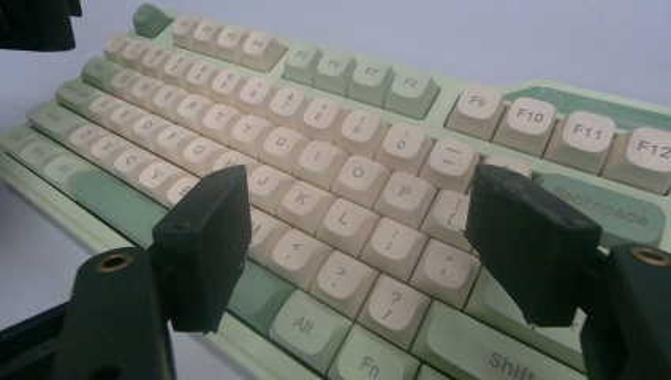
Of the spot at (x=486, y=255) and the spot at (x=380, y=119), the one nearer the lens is the spot at (x=486, y=255).
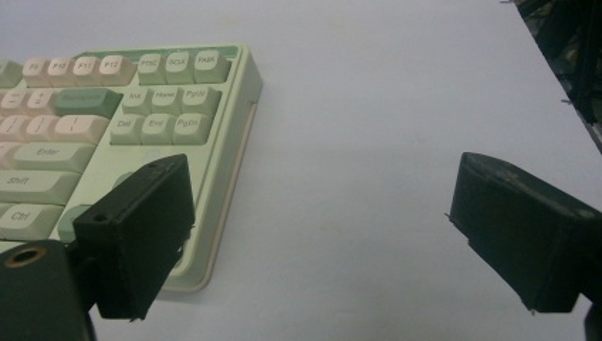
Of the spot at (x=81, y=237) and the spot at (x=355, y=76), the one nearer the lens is the spot at (x=81, y=237).
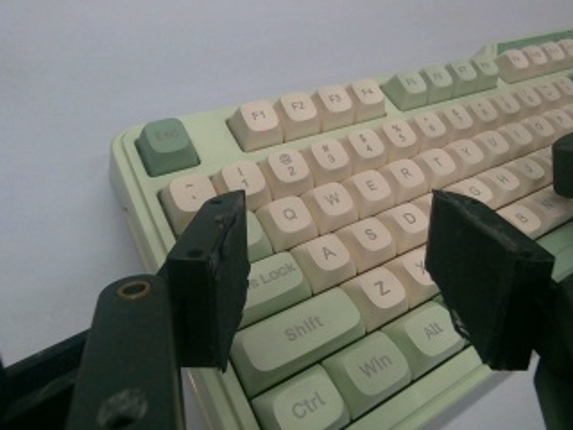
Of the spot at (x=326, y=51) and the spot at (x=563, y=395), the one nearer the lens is the spot at (x=563, y=395).
